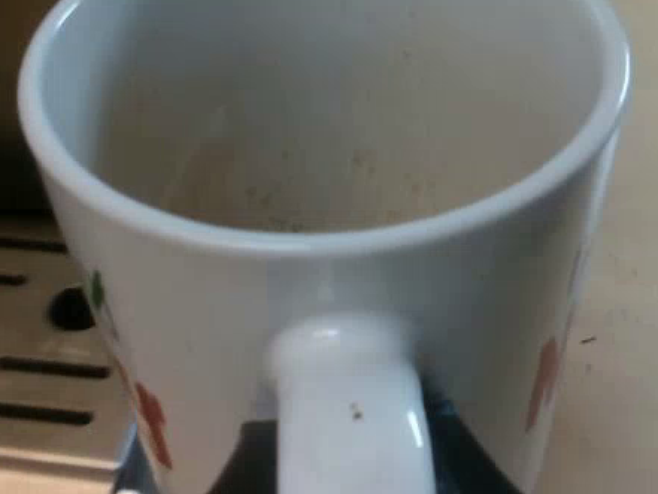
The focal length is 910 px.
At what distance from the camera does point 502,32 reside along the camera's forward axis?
15.1 centimetres

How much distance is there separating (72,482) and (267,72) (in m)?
0.134

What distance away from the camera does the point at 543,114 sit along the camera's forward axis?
147 millimetres

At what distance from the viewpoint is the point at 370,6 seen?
0.159 metres

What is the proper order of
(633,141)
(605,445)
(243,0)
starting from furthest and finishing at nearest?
(633,141) > (605,445) > (243,0)

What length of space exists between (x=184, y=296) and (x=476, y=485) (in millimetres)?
42

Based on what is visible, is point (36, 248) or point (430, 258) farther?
point (36, 248)

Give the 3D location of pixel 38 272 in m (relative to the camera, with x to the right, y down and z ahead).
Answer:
(-0.093, 0.008, 0.294)

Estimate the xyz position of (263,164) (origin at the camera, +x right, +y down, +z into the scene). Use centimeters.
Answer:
(-1.3, -1.6, 17.5)

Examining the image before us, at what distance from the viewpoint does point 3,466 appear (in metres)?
0.246

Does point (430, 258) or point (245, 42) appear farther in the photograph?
point (245, 42)

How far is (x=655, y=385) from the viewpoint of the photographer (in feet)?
1.079

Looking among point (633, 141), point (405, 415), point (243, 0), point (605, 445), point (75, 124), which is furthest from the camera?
point (633, 141)

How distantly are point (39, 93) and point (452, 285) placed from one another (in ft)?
0.195

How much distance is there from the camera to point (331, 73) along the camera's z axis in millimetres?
167

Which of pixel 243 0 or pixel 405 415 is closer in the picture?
pixel 405 415

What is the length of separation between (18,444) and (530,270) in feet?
0.588

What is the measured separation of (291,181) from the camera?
0.180m

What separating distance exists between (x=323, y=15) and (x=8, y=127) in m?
0.179

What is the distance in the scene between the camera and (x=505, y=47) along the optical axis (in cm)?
15.2

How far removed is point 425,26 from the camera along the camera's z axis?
158 mm

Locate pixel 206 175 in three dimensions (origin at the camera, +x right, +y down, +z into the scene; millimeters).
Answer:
(-23, -13, 169)

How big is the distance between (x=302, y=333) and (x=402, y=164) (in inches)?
3.04
